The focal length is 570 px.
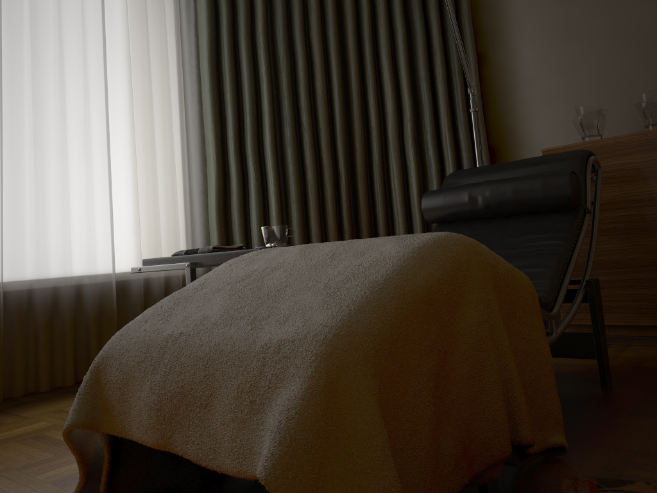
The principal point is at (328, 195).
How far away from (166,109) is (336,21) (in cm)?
103

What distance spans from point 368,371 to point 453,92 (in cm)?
252

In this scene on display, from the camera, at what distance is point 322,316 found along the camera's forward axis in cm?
88

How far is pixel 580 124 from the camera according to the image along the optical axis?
2656 millimetres

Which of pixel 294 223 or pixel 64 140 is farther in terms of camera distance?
pixel 294 223

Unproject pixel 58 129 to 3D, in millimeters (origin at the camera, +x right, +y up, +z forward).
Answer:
(-1148, 281, 2412)

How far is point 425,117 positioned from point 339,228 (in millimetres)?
764

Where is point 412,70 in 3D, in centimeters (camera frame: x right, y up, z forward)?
(47, 69, 316)

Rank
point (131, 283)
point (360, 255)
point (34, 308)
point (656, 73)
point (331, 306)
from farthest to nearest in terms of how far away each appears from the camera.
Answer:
point (656, 73)
point (131, 283)
point (34, 308)
point (360, 255)
point (331, 306)

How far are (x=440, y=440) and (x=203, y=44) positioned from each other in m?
2.51

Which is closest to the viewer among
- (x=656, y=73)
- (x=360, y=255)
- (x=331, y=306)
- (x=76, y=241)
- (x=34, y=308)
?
(x=331, y=306)

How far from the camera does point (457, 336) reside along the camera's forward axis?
1040mm

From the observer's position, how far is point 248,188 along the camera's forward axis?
2.94 meters

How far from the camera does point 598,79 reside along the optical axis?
2.93 metres

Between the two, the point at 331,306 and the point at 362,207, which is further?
the point at 362,207

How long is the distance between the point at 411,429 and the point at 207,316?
412 millimetres

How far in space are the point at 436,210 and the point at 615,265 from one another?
0.92m

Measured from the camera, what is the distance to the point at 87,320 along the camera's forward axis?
7.88ft

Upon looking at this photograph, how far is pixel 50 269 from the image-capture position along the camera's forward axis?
2316 millimetres

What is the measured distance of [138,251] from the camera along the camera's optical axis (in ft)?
8.54

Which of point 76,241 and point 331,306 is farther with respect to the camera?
point 76,241

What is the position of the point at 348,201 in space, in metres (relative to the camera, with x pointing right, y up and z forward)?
(0.11, -0.03, 2.99)

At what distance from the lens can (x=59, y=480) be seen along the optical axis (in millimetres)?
1352
